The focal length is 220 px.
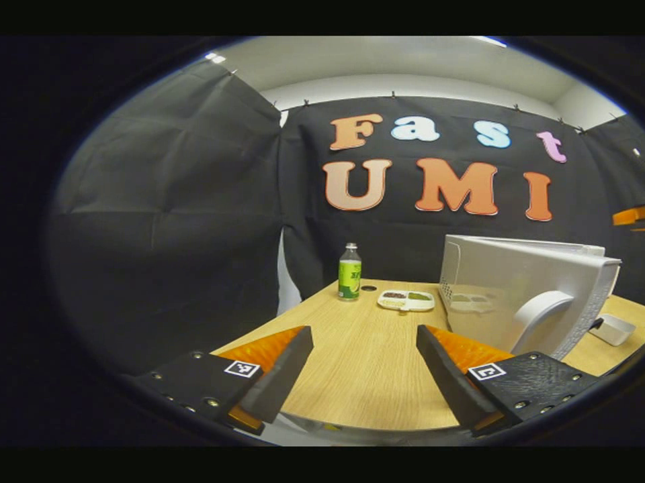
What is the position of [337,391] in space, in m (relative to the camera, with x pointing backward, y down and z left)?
(-0.223, 0.228, -0.009)

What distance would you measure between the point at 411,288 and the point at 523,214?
0.661 m

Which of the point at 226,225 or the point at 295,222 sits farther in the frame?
the point at 295,222

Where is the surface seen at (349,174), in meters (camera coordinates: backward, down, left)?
(-0.973, -0.362, -0.117)

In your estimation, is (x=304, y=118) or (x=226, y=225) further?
(x=304, y=118)

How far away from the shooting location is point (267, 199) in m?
1.041

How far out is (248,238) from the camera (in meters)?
0.938

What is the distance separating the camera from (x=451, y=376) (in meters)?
0.070

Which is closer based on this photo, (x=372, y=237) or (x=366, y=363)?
(x=366, y=363)

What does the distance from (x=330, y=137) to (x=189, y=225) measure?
2.739ft

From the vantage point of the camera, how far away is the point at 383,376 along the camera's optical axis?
0.829 ft

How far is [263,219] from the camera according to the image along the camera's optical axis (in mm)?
1021

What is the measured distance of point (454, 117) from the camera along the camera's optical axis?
75.7cm

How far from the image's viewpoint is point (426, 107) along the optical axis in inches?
32.17

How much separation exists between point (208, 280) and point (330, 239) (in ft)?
1.974

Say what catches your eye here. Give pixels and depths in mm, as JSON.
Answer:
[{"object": "green bottle", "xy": [349, 272], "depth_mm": 587}]

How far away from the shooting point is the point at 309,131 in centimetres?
107.4

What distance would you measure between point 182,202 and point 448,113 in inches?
49.64
